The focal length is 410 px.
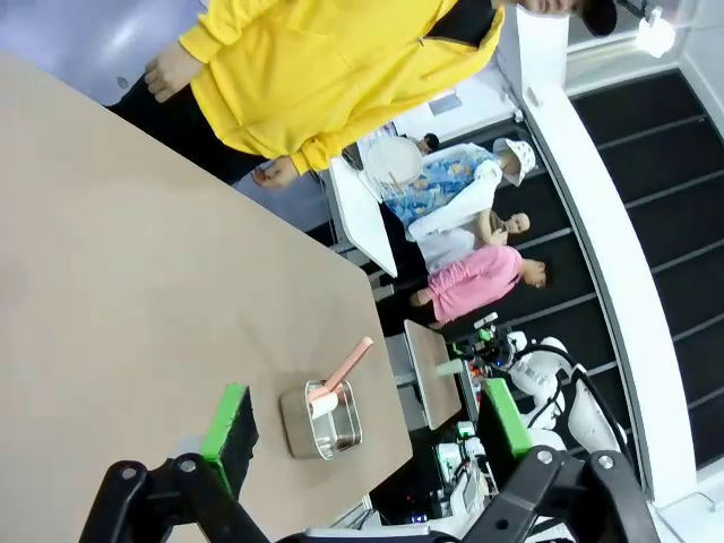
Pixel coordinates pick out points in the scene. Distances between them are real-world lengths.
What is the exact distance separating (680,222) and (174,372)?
440.7 centimetres

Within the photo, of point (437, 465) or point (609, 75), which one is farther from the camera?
point (609, 75)

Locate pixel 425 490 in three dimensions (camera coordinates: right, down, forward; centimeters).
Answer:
(33.2, 108.5, 189.2)

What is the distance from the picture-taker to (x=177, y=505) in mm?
85

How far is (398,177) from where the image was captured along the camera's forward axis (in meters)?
2.137

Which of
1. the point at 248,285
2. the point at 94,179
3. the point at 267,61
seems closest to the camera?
the point at 94,179

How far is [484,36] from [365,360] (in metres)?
0.834

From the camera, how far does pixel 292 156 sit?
3.136ft

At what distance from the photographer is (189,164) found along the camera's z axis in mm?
581

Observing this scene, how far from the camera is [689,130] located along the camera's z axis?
3.200 metres

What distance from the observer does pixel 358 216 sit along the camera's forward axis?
1.545m

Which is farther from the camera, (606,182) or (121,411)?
(606,182)

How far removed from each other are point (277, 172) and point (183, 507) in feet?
3.117

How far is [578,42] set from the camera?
3.437 meters

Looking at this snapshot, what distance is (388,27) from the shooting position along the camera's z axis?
0.702 meters

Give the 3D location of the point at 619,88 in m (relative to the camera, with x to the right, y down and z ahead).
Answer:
(2.862, -2.094, 3.580)

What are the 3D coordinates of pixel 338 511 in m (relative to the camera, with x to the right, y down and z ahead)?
(-0.039, 0.411, 0.642)

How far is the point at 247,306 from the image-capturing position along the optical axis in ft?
2.033

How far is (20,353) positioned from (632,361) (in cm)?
417.2

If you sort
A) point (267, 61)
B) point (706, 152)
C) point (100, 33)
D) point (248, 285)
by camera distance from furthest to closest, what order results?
point (706, 152), point (100, 33), point (267, 61), point (248, 285)

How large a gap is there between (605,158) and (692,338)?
2.014m

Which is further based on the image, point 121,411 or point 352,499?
point 352,499

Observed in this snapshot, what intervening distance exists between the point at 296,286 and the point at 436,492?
1.597m
